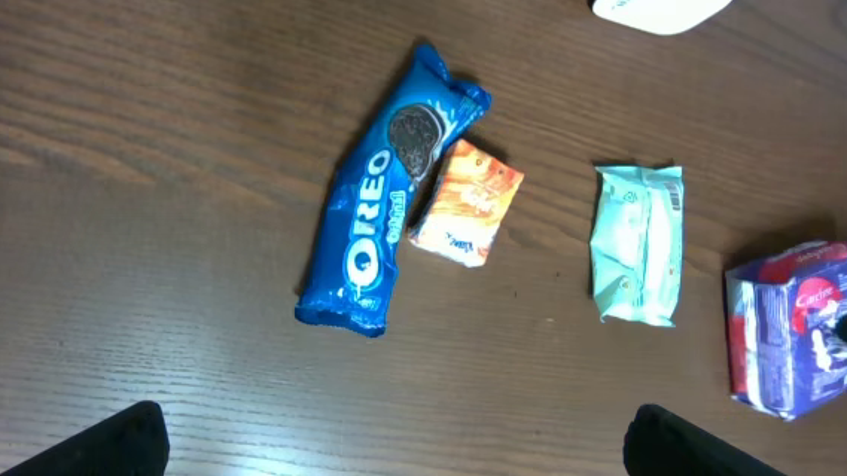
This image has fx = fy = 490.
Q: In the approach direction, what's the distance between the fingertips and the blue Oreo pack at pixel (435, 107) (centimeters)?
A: roughly 24.3 centimeters
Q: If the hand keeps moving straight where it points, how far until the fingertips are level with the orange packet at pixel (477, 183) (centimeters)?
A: roughly 23.3 centimeters
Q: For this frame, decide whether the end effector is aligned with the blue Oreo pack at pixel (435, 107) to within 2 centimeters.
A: no
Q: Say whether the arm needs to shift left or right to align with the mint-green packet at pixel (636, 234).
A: right
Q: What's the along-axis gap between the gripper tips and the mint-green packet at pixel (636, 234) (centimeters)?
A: roughly 26.1 centimeters
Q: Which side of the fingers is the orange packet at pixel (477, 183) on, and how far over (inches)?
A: 2.1 inches right
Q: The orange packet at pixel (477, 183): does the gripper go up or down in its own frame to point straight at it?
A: down
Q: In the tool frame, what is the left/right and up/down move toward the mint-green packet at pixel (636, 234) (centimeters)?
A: 18.1 centimeters right, then 6.9 centimeters down
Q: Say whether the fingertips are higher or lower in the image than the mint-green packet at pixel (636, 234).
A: lower
